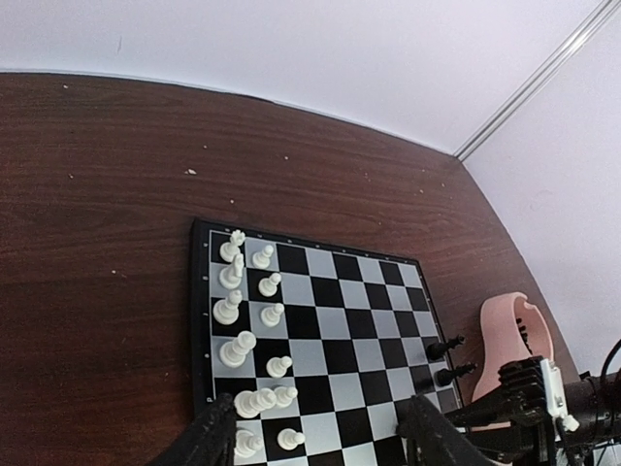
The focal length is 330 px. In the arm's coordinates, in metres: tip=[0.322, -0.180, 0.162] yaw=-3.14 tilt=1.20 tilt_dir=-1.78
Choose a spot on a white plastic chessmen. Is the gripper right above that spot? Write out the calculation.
White plastic chessmen: at (227, 308)
Going straight down, the gripper lands at: (216, 442)
Offset right in the image ≈ -0.015 m (measured in the arm's xy plane; from this camera angle, the point appears right of the landing spot)
Offset up in the image ≈ 0.090 m
Image right, in the arm's axes = (cos(yaw), sin(yaw)) = (cos(-3.14), sin(-3.14)) = (-1.000, -0.002)
Image up, in the arm's axes = (-sin(yaw), cos(yaw)) = (0.002, -1.000)
Move = offset right · image right + offset up · image up = -0.015 · (-1.000, -0.002) + 0.090 · (0.002, -1.000) = (0.015, -0.090) m
Target = tip + move = (0.322, -0.180) + (0.015, -0.090) = (0.337, -0.270) m
Distance to move = √(0.015² + (-0.090)²) = 0.091 m
Lined up (within 0.02 m)? 0.091 ≥ 0.02, so no
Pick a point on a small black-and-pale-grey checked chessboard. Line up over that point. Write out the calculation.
Small black-and-pale-grey checked chessboard: at (356, 327)
Going straight down, the gripper lands at: (216, 442)
Offset right in the image ≈ 0.111 m
Offset up in the image ≈ 0.117 m
Image right, in the arm's axes = (cos(yaw), sin(yaw)) = (cos(-3.14), sin(-3.14)) = (-1.000, -0.002)
Image up, in the arm's axes = (-sin(yaw), cos(yaw)) = (0.002, -1.000)
Move = offset right · image right + offset up · image up = 0.111 · (-1.000, -0.002) + 0.117 · (0.002, -1.000) = (-0.111, -0.117) m
Target = tip + move = (0.322, -0.180) + (-0.111, -0.117) = (0.211, -0.297) m
Distance to move = √((-0.111)² + (-0.117)²) = 0.161 m
Lined up already (within 0.02 m)? 0.161 ≥ 0.02, so no
